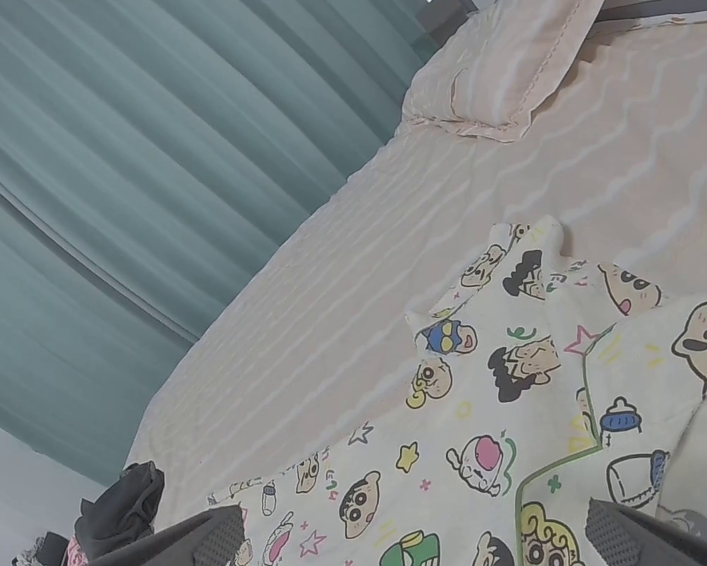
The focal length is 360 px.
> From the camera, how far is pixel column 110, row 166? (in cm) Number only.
134.3
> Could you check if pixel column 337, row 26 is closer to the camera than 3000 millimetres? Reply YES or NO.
YES
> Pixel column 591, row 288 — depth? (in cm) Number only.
19.7
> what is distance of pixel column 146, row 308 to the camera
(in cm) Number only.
157.5
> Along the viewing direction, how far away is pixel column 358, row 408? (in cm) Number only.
34.0
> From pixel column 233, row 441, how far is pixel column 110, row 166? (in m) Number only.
1.353
